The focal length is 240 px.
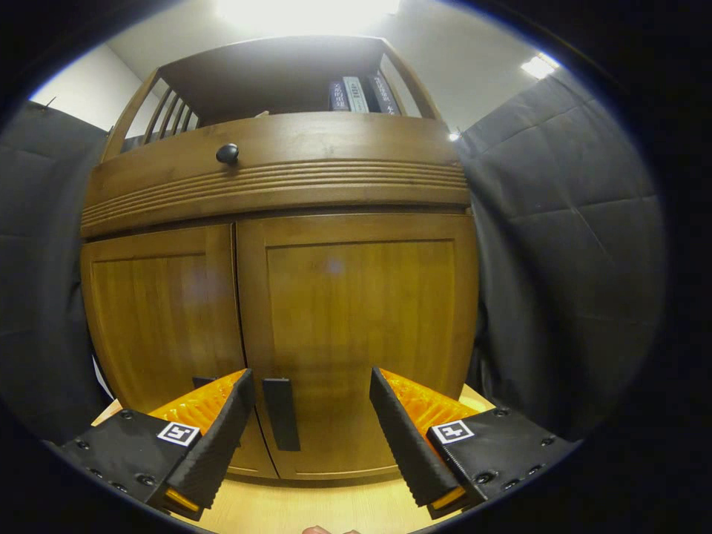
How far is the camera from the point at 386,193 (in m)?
0.24

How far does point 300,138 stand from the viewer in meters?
0.23

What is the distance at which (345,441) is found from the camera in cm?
24.6

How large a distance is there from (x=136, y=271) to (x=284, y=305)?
195 millimetres

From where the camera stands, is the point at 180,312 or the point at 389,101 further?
the point at 389,101

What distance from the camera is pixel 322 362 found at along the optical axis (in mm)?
236

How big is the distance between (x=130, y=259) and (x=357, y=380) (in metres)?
0.32

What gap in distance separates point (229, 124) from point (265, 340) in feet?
0.99

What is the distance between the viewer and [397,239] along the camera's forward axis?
0.794 ft

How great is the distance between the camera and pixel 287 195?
8.78 inches

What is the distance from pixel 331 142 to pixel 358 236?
0.415 ft

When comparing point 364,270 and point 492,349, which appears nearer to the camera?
point 364,270

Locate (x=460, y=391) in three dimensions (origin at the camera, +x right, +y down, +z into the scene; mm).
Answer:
(155, 190, 265)

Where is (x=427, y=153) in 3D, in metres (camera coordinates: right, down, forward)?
(0.092, -0.152, 0.249)

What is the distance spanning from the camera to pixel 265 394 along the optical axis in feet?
0.69

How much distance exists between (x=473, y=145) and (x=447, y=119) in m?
0.38

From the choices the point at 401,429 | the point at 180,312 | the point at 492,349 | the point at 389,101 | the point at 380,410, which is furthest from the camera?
the point at 492,349

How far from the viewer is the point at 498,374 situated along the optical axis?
0.83m

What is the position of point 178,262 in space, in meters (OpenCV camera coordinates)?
(-0.189, -0.007, 0.204)

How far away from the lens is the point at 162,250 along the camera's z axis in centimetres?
20.0

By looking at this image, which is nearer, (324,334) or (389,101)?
(324,334)

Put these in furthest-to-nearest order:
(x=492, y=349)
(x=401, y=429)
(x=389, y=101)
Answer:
1. (x=492, y=349)
2. (x=389, y=101)
3. (x=401, y=429)

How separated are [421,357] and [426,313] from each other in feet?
0.20
